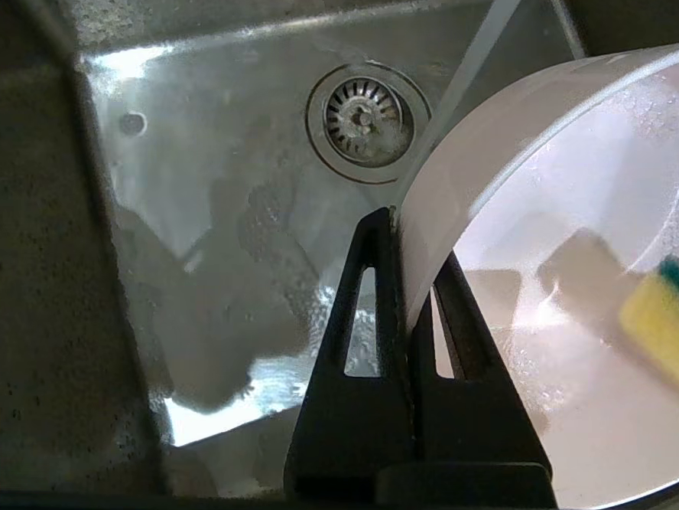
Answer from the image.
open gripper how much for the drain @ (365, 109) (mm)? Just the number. 98
